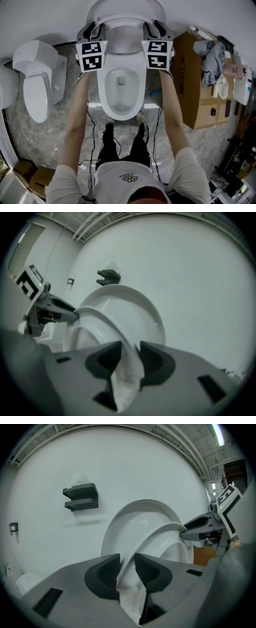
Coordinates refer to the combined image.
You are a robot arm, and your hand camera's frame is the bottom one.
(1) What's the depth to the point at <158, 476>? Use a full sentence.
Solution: From the viewpoint of this photo, the point at <158, 476> is 41.7cm away.
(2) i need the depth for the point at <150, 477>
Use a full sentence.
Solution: The distance from the camera to the point at <150, 477> is 39.2cm.
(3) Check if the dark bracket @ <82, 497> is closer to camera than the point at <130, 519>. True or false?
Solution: false
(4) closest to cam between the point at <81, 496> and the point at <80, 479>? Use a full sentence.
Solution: In the comparison between the point at <81, 496> and the point at <80, 479>, the closer to the camera is the point at <80, 479>.
